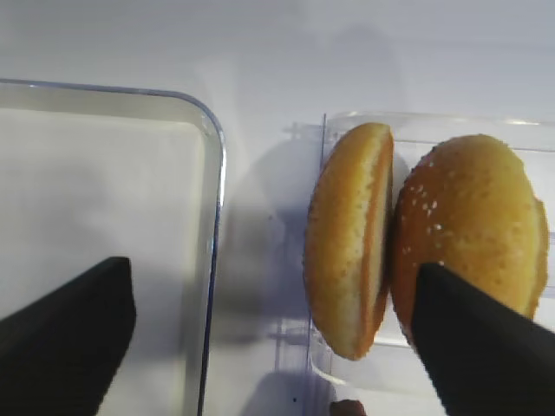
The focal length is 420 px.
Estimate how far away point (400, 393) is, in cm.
22.8
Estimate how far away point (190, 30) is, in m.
0.240
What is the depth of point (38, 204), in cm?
24.2
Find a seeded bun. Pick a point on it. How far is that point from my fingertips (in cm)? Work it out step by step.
Where the fingertips would meet: pixel (278, 281), depth: about 12.2 cm
Seeded bun: pixel (349, 210), depth: about 13.9 cm
Ahead = object depth - fingertip depth = 13.9 - 12.2 = 1.7 cm
Right of the fingertips: about 2.3 cm
Down from the fingertips: about -2.0 cm
Total distance = sqrt(ahead^2 + right^2 + down^2) = sqrt(1.7^2 + 2.3^2 + (-2.0)^2) = 3.5 cm
